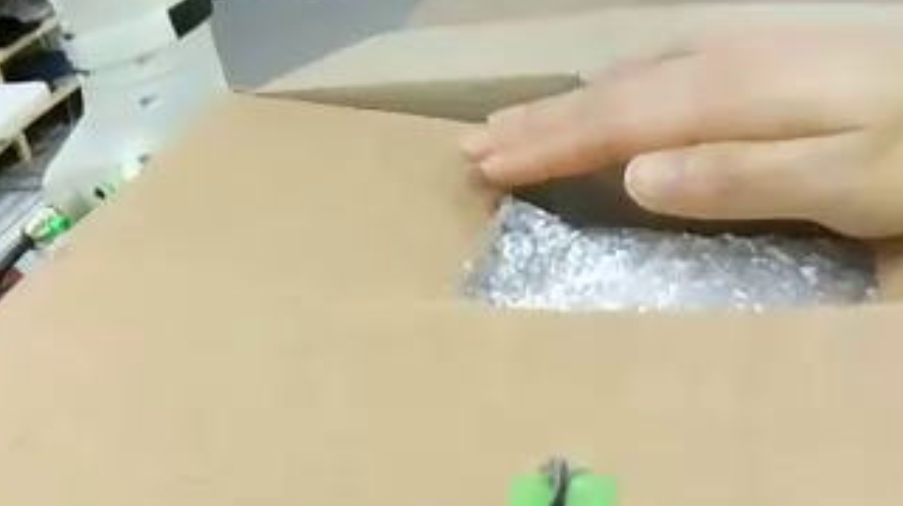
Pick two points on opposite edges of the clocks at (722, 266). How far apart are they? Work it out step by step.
Physical span ≈ 10.0 cm
Endpoints: (486, 253), (874, 275)
Span in the image = √((874 − 486)² + (275 − 253)²) = 389 px
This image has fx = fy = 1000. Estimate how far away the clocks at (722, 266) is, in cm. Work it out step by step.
Distance from the camera = focal length × physical span ÷ span in the image = 1000 × 10.0 ÷ 389 = 25.7 cm
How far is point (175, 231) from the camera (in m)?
0.28
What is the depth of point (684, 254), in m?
0.26
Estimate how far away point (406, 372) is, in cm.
19.8
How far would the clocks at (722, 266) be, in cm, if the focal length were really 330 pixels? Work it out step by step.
Distance from the camera = focal length × physical span ÷ span in the image = 330 × 10.0 ÷ 389 = 8.5 cm
